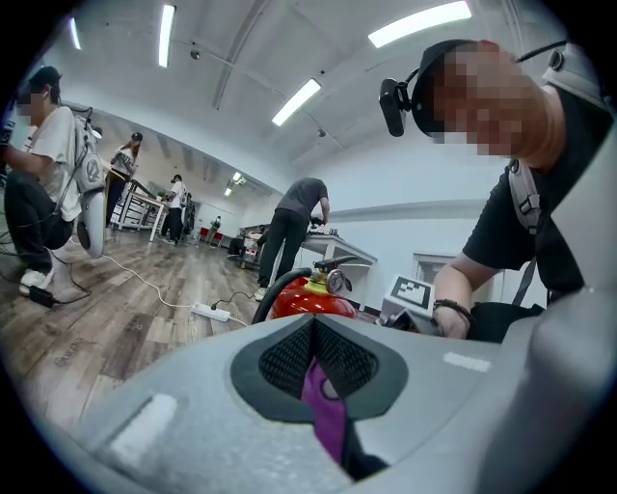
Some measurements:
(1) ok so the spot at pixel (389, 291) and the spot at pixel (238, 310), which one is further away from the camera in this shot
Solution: spot at pixel (238, 310)
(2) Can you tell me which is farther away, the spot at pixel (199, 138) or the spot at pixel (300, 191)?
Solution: spot at pixel (199, 138)
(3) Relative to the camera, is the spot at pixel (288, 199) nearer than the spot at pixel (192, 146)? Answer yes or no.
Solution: Yes
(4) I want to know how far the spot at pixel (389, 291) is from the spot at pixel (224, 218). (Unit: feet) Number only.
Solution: 22.8
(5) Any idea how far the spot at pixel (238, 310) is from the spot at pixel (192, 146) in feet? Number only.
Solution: 11.8
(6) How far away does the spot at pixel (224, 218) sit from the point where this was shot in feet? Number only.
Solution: 19.0
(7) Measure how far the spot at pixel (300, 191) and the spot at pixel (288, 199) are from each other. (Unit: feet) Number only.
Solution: 0.5
